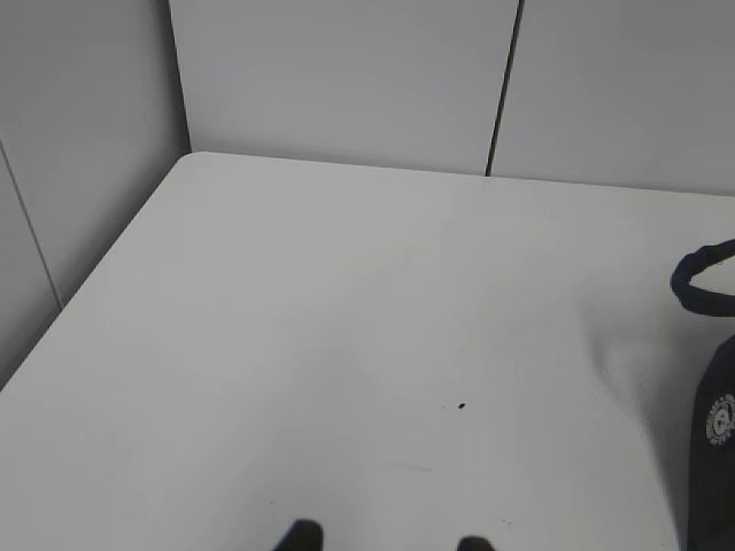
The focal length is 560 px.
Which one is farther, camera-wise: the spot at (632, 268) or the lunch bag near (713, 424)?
the spot at (632, 268)

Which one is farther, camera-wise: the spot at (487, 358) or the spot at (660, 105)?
the spot at (660, 105)

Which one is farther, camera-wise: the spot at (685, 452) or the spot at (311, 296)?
the spot at (311, 296)

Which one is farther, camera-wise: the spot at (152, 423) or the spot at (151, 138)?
the spot at (151, 138)

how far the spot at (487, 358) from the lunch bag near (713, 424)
The distance is about 16.2 cm.

